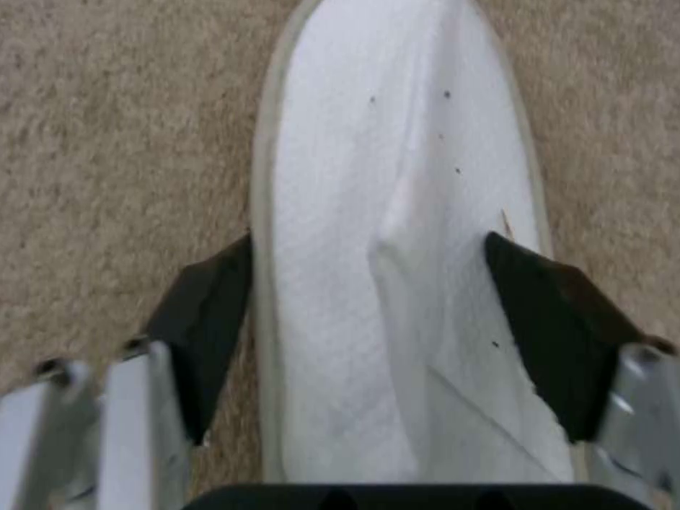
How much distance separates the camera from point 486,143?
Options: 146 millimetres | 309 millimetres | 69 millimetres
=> 146 millimetres
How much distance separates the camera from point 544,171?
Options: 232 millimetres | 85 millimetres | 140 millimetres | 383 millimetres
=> 140 millimetres
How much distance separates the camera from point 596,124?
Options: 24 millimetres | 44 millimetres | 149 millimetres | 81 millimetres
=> 149 millimetres
